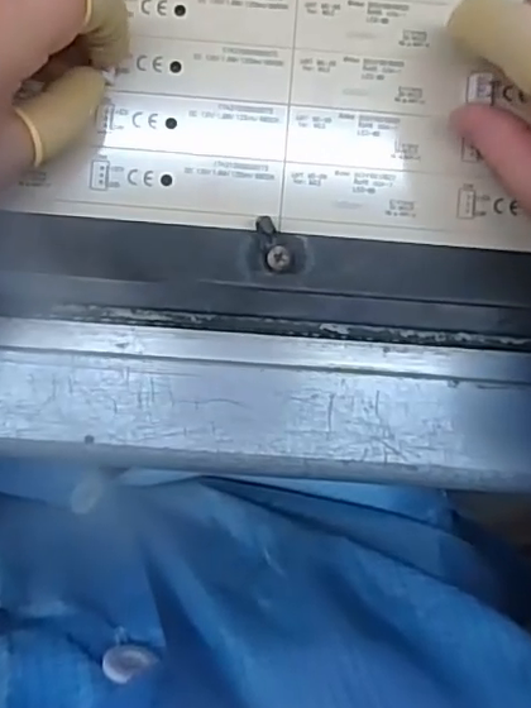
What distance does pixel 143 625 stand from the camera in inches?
11.57

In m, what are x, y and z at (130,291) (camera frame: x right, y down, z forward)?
(-0.048, -0.023, 0.254)

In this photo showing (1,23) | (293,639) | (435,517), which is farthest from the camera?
(435,517)

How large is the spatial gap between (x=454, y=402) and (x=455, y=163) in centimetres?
8.3

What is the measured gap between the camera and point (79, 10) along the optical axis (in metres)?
0.178

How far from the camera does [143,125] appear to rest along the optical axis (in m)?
0.244

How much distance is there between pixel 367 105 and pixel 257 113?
1.55 inches

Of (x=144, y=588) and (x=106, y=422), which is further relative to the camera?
(x=144, y=588)

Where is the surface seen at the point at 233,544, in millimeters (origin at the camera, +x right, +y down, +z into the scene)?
(-15, 81, 344)

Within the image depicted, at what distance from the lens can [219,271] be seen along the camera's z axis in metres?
0.256

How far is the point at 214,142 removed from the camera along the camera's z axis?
0.248 metres

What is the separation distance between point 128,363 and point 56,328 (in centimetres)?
2.8

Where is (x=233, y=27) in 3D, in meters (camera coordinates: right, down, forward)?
(-0.011, -0.115, 0.240)

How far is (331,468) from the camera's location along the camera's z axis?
0.262m

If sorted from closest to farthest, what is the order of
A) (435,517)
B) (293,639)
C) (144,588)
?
(293,639) → (144,588) → (435,517)

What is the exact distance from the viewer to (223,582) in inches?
12.51

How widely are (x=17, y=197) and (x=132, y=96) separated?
54 millimetres

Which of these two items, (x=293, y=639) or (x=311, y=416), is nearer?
(x=311, y=416)

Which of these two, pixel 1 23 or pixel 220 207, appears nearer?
pixel 1 23

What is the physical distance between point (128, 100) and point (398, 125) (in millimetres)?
97

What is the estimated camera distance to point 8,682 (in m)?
0.270

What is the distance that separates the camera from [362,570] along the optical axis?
0.335 meters

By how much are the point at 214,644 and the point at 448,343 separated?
5.41 inches
